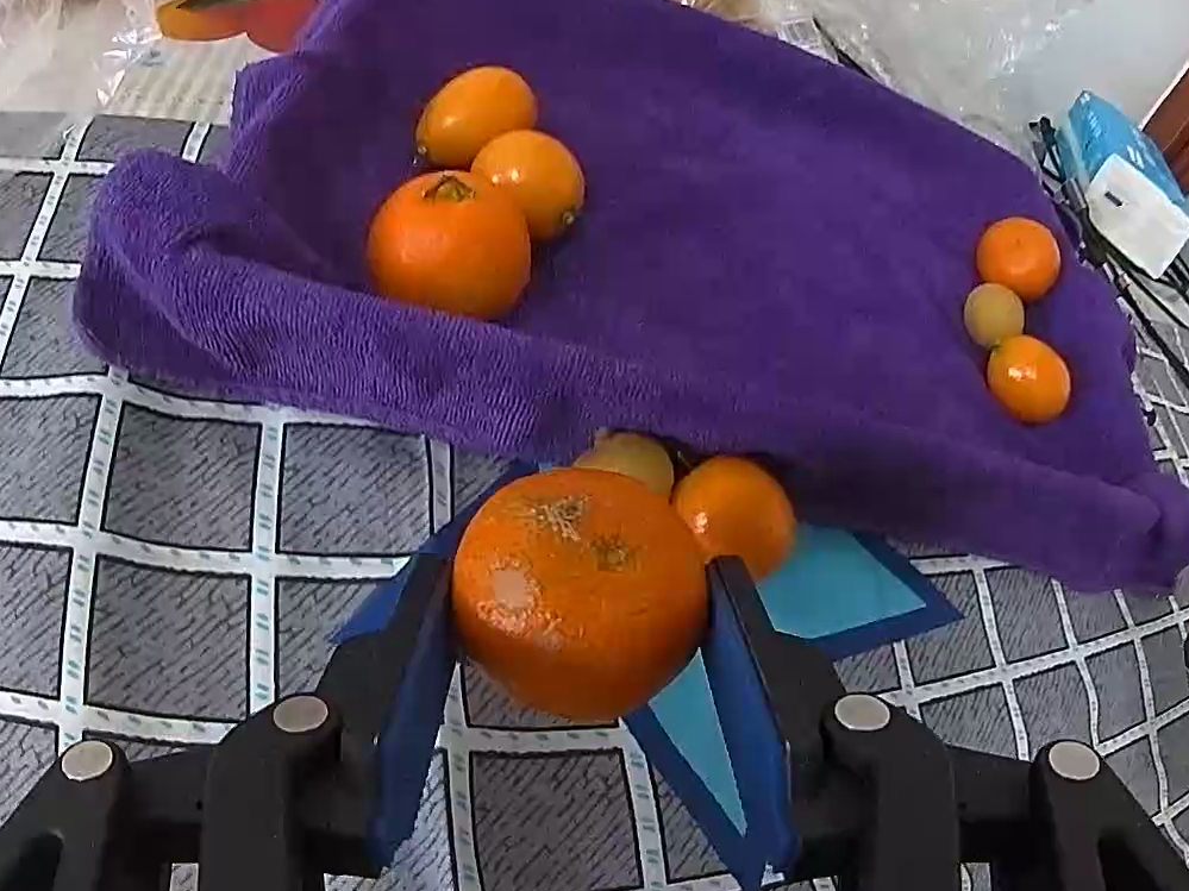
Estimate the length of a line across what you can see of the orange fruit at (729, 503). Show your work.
Actual span ~ 3.1 cm
Edges: (699, 463), (777, 567)
Span in pixels = sqrt((777 - 699)**2 + (567 - 463)**2) = 130 px
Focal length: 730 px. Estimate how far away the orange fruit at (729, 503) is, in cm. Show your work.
Distance from the camera = focal length * actual span / span in pixels = 730 * 3.1 / 130 = 17.4 cm
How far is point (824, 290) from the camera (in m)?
0.25
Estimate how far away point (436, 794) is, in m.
0.13
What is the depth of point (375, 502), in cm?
16.5
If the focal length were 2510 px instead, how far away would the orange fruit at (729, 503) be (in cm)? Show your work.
Distance from the camera = focal length * actual span / span in pixels = 2510 * 3.1 / 130 = 59.9 cm
